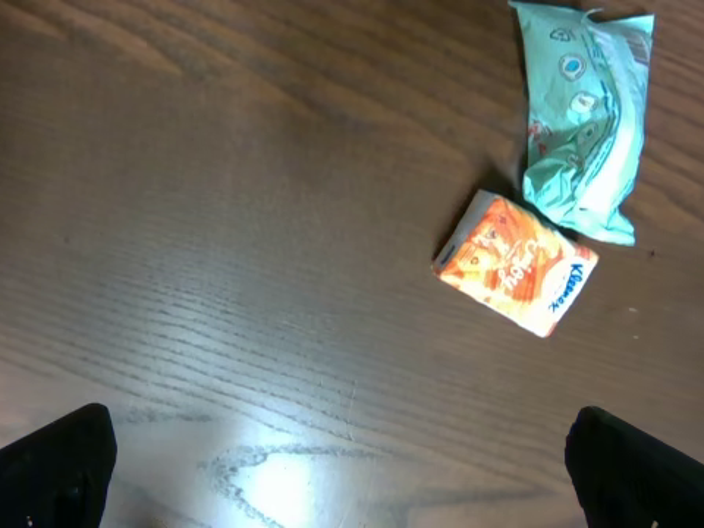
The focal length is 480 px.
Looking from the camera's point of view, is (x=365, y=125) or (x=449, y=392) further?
(x=449, y=392)

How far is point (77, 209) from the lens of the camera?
0.252m

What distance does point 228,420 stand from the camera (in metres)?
0.280

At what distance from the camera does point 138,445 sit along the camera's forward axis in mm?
277

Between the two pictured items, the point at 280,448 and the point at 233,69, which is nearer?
the point at 233,69

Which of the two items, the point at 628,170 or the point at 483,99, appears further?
the point at 483,99

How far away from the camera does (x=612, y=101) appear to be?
8.88 inches

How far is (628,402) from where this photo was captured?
0.305 meters

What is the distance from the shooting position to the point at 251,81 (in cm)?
25.1

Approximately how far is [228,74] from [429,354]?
19.4cm

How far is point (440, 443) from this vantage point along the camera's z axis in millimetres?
296

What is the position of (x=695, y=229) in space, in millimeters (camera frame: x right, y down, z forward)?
(207, -21, 290)

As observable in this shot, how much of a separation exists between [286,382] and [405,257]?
0.101 meters

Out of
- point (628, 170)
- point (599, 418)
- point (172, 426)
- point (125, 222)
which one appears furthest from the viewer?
point (172, 426)

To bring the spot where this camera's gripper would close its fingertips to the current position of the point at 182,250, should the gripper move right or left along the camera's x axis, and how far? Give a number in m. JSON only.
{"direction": "left", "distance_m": 0.090}

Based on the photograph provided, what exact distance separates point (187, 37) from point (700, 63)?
0.286 metres

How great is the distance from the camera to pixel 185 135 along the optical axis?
0.825ft

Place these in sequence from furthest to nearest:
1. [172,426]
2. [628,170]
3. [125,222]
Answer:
1. [172,426]
2. [125,222]
3. [628,170]

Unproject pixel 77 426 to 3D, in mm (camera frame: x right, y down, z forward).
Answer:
(-51, 30, 85)

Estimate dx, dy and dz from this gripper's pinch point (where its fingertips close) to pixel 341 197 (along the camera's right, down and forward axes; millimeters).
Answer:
(-3, -71, 170)

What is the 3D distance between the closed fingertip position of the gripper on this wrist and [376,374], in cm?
19.3

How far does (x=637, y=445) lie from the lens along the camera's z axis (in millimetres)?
76

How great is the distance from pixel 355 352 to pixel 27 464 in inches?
8.54

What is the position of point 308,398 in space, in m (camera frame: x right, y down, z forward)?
(-0.026, 0.080, 0.283)

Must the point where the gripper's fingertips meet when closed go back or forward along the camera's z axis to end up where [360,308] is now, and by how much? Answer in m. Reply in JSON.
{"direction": "forward", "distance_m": 0.182}

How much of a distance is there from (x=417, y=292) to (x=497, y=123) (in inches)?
4.13
